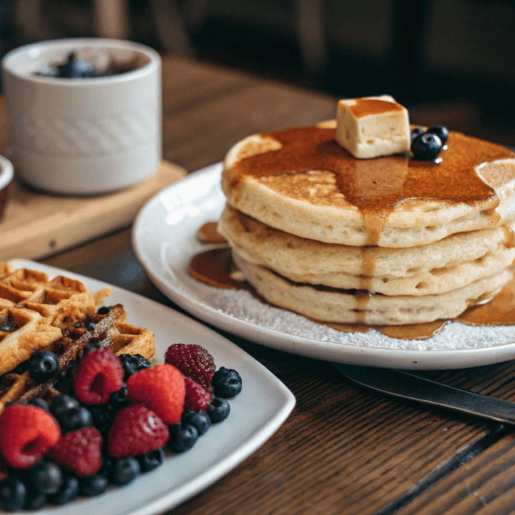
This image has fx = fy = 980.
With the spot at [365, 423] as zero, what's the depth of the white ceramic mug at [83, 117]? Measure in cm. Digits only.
14.2
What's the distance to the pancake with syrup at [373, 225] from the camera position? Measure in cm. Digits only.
42.6
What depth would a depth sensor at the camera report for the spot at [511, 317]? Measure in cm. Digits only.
44.9
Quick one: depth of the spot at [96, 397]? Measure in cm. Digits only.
38.1
